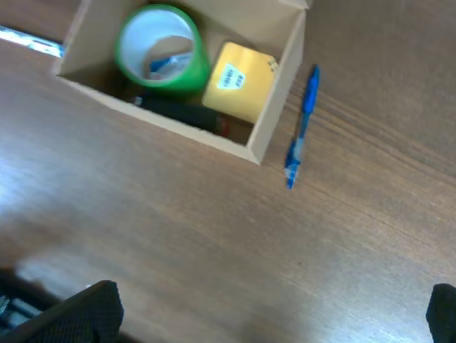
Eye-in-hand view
Compute the up-down displacement of the green tape roll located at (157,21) from the gripper's pointing axis in the gripper's frame. Round it. Say it as you would aloud.
Answer:
Up by eight centimetres
Would you say the blue pen located at (293,161) is left or right of the gripper?
Answer:
Right
By how much, and which way, is the green tape roll off to the side of the gripper? Round it. Say it as you would aloud.
Answer:
Left by thirteen centimetres
How much more must the gripper move forward for its fingers to be level with the blue pen located at (293,161)? Round it. Say it as you would aloud.
Answer:
Twenty-seven centimetres
